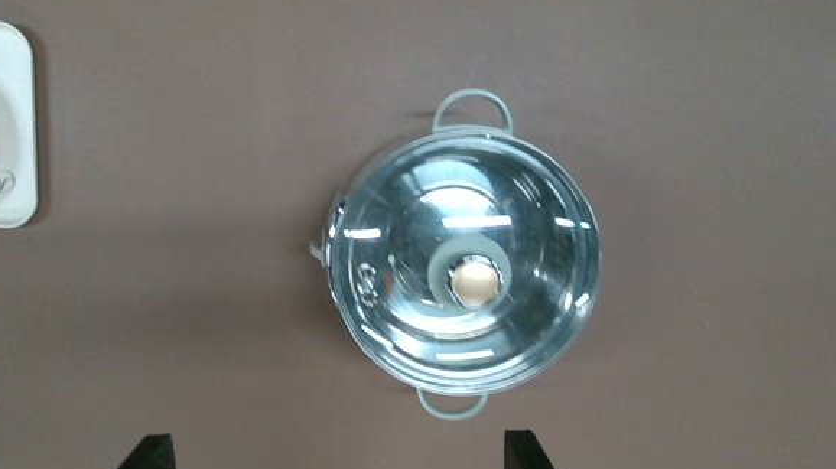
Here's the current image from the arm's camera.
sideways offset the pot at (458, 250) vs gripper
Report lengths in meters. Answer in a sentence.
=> The lateral move that lines the hand up with the pot is 0.080m to the right.
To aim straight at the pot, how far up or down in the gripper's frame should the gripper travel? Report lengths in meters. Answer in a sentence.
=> In the end effector frame, the vertical misalignment between the approach axis and the pot is 0.016m up.
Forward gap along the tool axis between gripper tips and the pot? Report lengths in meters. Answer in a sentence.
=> The approach-axis offset between the TCP and the pot is 0.296m.
